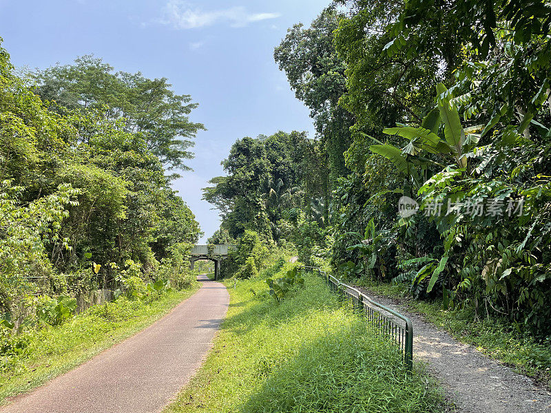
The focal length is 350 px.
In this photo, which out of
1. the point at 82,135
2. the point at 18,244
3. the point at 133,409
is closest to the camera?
the point at 133,409

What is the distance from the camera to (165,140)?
24.5 m

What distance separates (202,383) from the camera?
18.7 feet

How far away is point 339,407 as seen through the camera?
3.49 m

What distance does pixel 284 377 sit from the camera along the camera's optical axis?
4445mm

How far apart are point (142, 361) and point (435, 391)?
5.66 m

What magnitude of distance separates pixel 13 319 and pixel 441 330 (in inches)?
368

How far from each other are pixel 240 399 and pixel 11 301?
673 cm

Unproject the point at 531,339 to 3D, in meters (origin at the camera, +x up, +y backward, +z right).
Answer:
(-1.97, -5.13, 3.79)

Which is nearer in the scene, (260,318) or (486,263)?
(486,263)

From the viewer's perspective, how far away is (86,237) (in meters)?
13.2

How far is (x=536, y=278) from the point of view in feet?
14.9

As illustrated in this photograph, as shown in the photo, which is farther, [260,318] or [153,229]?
[153,229]

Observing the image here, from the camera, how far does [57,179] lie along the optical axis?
10.9m

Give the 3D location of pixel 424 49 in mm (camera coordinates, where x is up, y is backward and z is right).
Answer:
(1091, -2414, 1039)

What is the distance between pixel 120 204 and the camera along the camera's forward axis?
13227 millimetres

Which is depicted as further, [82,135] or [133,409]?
[82,135]

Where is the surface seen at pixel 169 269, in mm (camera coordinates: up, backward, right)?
(-3682, -20250, -6217)

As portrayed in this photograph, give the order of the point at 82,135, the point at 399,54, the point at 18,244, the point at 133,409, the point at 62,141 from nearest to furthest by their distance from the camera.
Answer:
1. the point at 133,409
2. the point at 18,244
3. the point at 399,54
4. the point at 62,141
5. the point at 82,135

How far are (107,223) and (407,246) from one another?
11.7 m

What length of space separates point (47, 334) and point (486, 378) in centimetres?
922

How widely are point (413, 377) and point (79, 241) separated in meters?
12.6

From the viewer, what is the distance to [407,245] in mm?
9336
